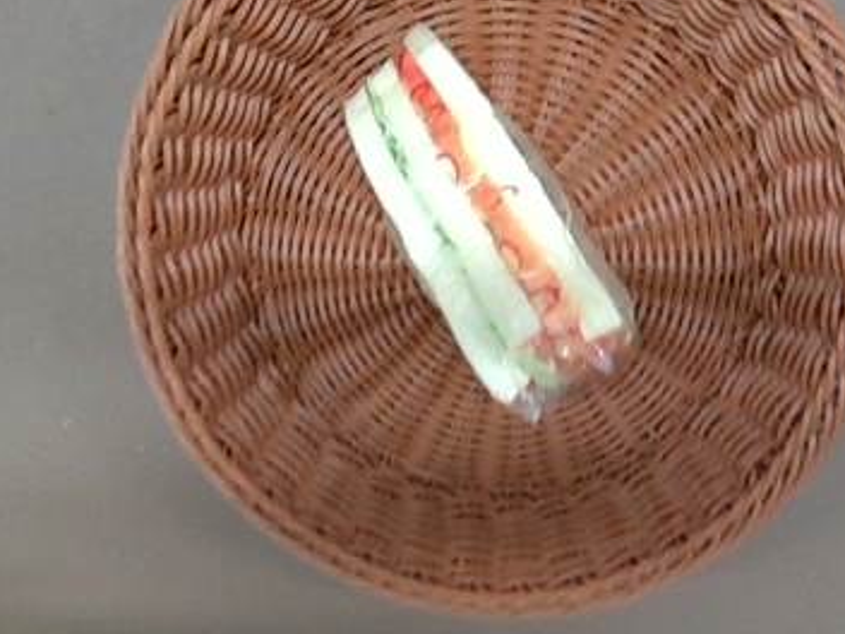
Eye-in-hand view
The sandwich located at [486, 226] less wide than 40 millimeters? No.
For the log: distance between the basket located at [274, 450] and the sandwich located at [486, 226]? About 0.156 meters, straight-line.
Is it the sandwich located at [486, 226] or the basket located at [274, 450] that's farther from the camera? The basket is the farther one.
